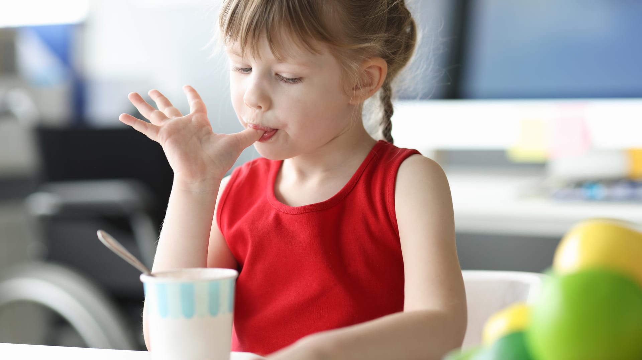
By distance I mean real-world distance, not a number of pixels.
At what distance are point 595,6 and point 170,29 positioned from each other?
202cm

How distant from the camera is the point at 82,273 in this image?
195 centimetres

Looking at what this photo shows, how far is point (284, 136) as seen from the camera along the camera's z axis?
0.77 m

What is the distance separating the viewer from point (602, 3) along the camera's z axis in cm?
166

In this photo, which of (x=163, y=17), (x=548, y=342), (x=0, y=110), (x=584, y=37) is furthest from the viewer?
(x=163, y=17)

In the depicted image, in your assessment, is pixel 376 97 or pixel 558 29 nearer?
pixel 376 97

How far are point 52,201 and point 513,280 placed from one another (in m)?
1.41

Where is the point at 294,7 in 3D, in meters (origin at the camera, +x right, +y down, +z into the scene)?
(-0.03, -0.20, 0.73)

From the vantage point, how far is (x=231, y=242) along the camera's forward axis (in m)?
0.85

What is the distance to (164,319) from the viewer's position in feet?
1.67

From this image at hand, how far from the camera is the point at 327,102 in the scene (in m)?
0.77

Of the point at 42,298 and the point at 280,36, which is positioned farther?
the point at 42,298

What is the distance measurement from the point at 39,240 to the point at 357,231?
164 cm

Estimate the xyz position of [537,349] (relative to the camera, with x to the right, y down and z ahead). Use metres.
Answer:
(0.11, 0.08, 0.32)

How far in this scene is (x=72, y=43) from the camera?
3.20 m

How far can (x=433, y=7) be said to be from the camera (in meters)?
1.86

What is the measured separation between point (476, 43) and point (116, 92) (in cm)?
181

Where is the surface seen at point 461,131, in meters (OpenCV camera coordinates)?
(0.39, -0.14, 1.82)

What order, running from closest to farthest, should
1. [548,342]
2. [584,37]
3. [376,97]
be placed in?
[548,342], [376,97], [584,37]

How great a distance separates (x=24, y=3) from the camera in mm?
3076

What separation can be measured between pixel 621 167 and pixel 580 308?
1520 mm

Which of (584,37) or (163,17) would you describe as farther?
(163,17)

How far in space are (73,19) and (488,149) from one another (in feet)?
7.10
